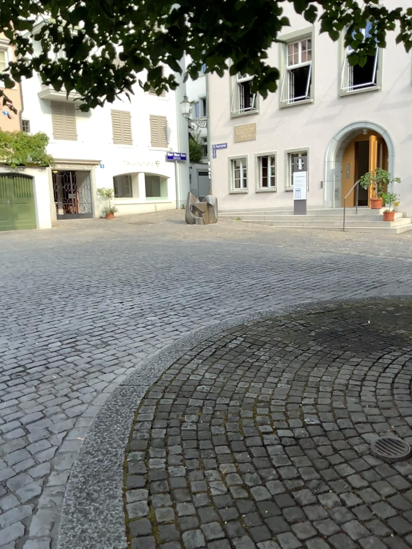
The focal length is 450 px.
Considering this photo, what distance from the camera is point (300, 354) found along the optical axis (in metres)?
3.89

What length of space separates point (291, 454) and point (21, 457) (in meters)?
1.54

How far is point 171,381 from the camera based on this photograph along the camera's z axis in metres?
3.35

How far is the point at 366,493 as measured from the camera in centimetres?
211

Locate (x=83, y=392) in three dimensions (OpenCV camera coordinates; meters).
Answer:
(-0.92, 0.90, 3.41)

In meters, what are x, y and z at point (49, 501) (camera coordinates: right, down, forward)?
(-0.76, 1.11, 2.20)

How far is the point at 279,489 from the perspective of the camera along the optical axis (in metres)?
2.15

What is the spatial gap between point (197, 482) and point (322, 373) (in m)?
1.59

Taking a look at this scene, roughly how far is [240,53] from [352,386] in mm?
2756

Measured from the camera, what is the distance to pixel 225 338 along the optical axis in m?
4.32

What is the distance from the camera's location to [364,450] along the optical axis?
2445 mm

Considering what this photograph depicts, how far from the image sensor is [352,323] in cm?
471

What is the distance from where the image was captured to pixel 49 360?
411 centimetres

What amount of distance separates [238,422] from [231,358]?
42.3 inches

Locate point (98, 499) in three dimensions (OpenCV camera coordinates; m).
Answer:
(-0.49, 1.03, 2.07)

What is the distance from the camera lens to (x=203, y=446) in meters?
2.52

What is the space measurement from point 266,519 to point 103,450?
96 centimetres
